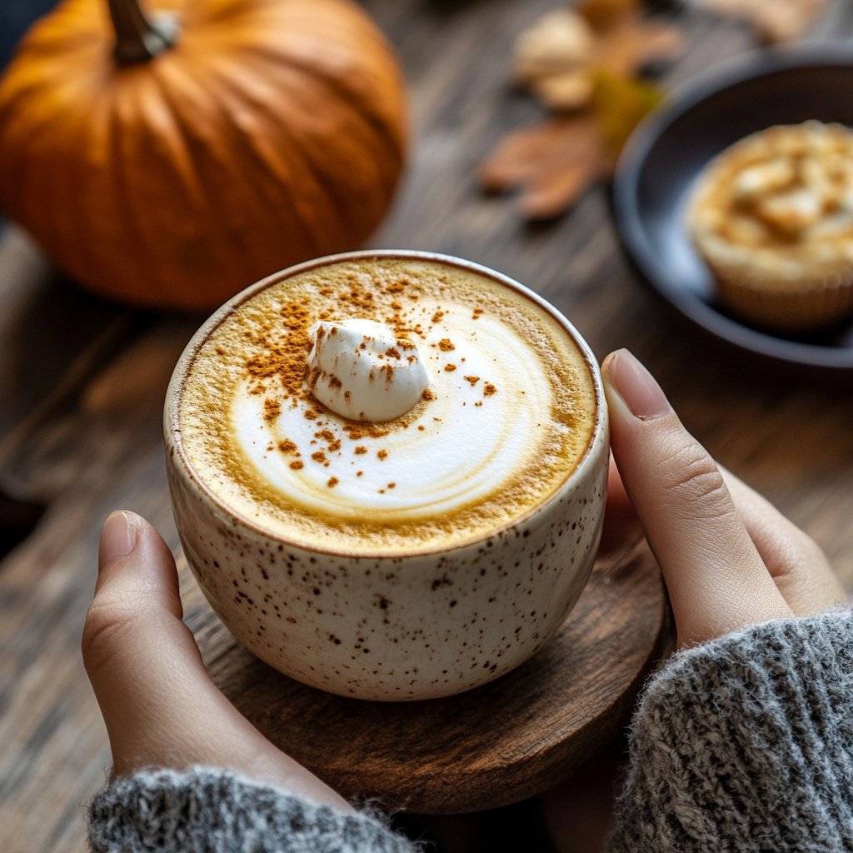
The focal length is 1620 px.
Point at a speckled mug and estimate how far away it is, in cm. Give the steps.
Position in the image: (396, 594)
Endpoints: (198, 580), (591, 570)
Size in the image = √((591 - 198)² + (580 - 570)²) = 393 px
Physical size ≈ 9.0 cm
Depth = focal length · physical size / size in the image = 1620 · 9.0 / 393 = 37.1 cm
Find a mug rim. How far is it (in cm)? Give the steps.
Position in the image: (367, 256)
Endpoints: (167, 399), (603, 399)
Size in the image = 603 - 167 = 436 px
Physical size ≈ 10.5 cm
Depth = focal length · physical size / size in the image = 1620 · 10.5 / 436 = 39.0 cm
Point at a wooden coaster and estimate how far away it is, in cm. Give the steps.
Position in the image: (471, 721)
Endpoints: (274, 742), (663, 653)
Size in the image = √((663 - 274)² + (742 - 653)²) = 399 px
Physical size ≈ 10.1 cm
Depth = focal length · physical size / size in the image = 1620 · 10.1 / 399 = 41.0 cm
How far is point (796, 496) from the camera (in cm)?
53.8
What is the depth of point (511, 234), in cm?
62.8
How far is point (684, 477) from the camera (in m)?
0.410
